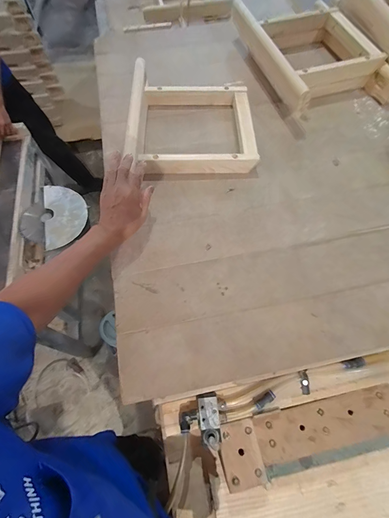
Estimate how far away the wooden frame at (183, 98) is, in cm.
72.9
